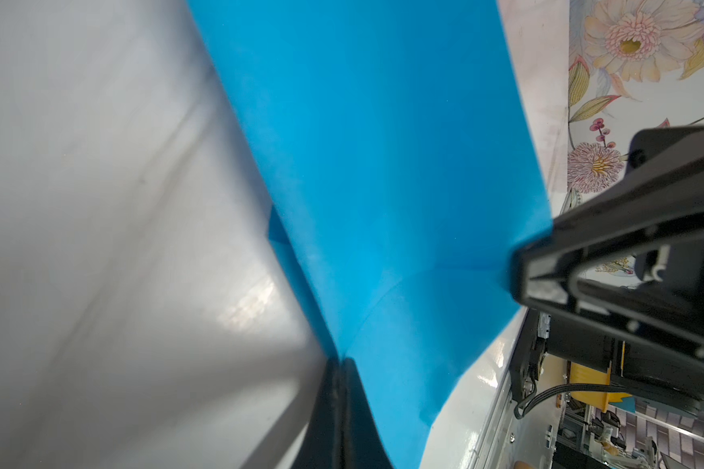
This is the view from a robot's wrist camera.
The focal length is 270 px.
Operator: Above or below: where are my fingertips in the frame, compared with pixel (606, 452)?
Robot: In the frame, the fingertips are above pixel (606, 452).
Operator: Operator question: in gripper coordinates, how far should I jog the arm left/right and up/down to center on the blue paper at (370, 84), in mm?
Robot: In gripper coordinates, pointing the fingers straight at the blue paper at (370, 84) calls for a shift of 8 mm right and 86 mm up.
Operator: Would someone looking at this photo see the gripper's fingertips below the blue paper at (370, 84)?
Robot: Yes.
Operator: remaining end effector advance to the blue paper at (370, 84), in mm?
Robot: Measured along the approach axis, the fingertips are short of the blue paper at (370, 84) by 10 mm.
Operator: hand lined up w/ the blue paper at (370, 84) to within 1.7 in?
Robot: No
